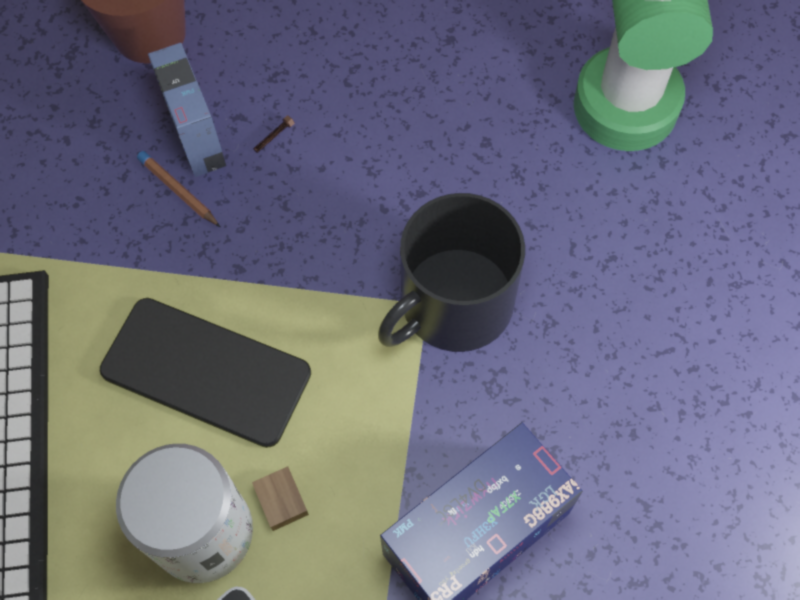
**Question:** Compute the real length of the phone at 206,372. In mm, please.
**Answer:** 154

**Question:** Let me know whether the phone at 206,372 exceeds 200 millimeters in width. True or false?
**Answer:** False.

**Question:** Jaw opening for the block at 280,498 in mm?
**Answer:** 28

